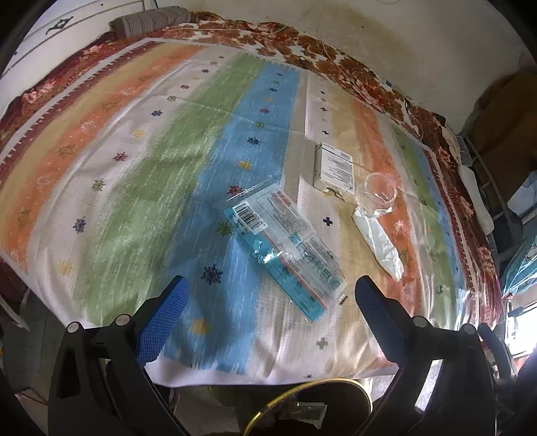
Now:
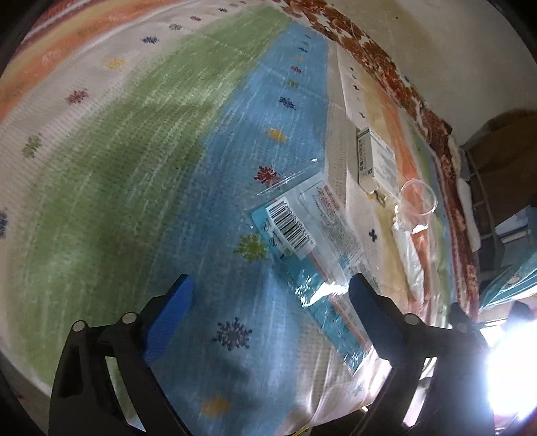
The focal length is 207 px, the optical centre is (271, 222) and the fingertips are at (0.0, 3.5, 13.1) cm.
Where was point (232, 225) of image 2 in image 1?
[214, 218]
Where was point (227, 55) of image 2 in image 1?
[209, 115]
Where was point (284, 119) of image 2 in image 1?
[250, 153]
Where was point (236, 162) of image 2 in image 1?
[217, 185]
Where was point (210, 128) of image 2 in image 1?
[201, 168]
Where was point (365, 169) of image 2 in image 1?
[317, 174]
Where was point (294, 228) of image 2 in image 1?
[251, 217]
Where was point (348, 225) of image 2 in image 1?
[299, 215]
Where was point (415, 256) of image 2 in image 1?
[384, 237]
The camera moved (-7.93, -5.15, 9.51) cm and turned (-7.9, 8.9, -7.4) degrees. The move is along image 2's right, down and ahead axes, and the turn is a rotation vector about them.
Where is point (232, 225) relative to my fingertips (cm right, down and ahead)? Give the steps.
Same point in image 1: (214, 218)
Lens distortion: small
Without the rotation = (214, 218) rotated by (7.9, -8.9, 7.4) degrees = (179, 178)
Parallax in x = 179 - 232 = -53 px
Pixels from centre = 179 - 271 = -92 px
Depth = (focal length * move right - pixels from centre * move ahead) / parallax = (207 * (-7.93) - (-92) * 9.51) / (-53) = (-1641.51 - (-874.92)) / (-53) = -766.59 / (-53) = 14.5 cm
Right of the camera = (x - centre x) * depth / focal length = (232 - 271) * 14.5 / 207 = -2.7 cm
Down from the camera = (y - centre y) * depth / focal length = (225 - 222) * 14.5 / 207 = 0.2 cm
From the fingertips = (right, down, depth) - fingertips = (-2.7, 0.2, 14.5) - (0.0, 3.5, 13.1) = (-2.7, -3.3, 1.4) cm
Is that point where the fingertips would close? no
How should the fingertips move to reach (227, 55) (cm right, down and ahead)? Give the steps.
Same point in image 1: (209, 115)
Lens distortion: noticeable, but triangulation still works here
Without the rotation = (209, 115) rotated by (7.9, -8.9, 7.4) degrees = (183, 57)
Parallax in x = 183 - 227 = -44 px
Pixels from centre = 183 - 271 = -88 px
Depth = (focal length * move right - pixels from centre * move ahead) / parallax = (207 * (-7.93) - (-88) * 9.51) / (-44) = (-1641.51 - (-836.88)) / (-44) = -804.63 / (-44) = 18.3 cm
Right of the camera: about -5.2 cm
Down from the camera: about -20.0 cm
From the fingertips = (right, down, depth) - fingertips = (-5.2, -20.0, 18.3) - (0.0, 3.5, 13.1) = (-5.2, -23.5, 5.2) cm
Is that point where the fingertips would close? no
